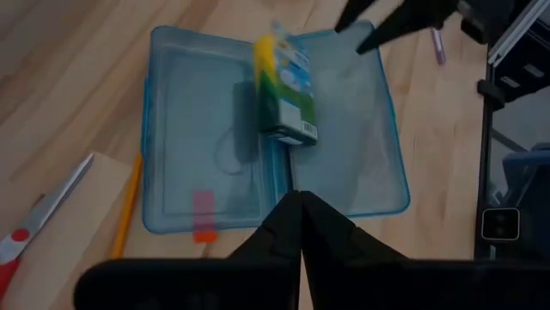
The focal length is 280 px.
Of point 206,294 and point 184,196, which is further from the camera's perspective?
point 184,196

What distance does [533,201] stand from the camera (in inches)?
35.99

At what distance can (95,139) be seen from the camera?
0.847ft

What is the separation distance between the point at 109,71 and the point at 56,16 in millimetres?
75

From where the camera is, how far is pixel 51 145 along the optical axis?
245 mm

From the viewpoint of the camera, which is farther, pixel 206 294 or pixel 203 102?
pixel 203 102

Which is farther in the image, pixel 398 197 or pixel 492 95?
pixel 492 95

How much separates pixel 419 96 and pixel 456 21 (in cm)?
22.2

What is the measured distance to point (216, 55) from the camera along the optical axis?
0.325 meters

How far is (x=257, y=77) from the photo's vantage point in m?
0.272

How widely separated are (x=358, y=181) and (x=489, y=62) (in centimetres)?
39.8

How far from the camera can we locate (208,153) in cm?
29.0

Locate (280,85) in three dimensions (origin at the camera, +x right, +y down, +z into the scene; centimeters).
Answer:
(0.3, -6.9, 26.7)

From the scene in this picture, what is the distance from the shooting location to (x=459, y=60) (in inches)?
19.09

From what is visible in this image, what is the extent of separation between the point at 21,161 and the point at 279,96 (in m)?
0.230

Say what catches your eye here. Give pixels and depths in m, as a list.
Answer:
- red-handled scissors [21, 242]: 0.217 m
- orange pencil [128, 211]: 0.249 m

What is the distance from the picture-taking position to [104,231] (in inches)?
9.48

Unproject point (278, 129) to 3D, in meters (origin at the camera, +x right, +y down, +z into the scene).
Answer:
(0.002, -0.026, 0.257)
